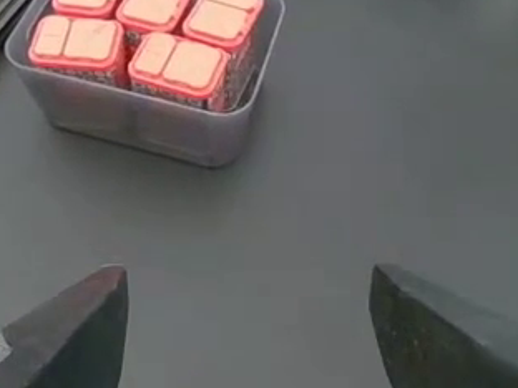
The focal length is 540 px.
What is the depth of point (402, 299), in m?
0.089
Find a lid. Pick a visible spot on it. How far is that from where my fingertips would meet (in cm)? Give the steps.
Where the fingertips would meet: at (245, 297), depth ≈ 11.0 cm
Lid: at (75, 42), depth ≈ 40.3 cm
Forward = object depth − fingertip depth = 40.3 − 11.0 = 29.3 cm
Right of the fingertips ≈ -10.0 cm
Down from the fingertips ≈ -14.0 cm
Total distance = √(forward² + right² + down²) = √(29.3² + (-10.0)² + (-14.0)²) = 34.0 cm
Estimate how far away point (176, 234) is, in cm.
42.1
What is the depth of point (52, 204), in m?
0.435
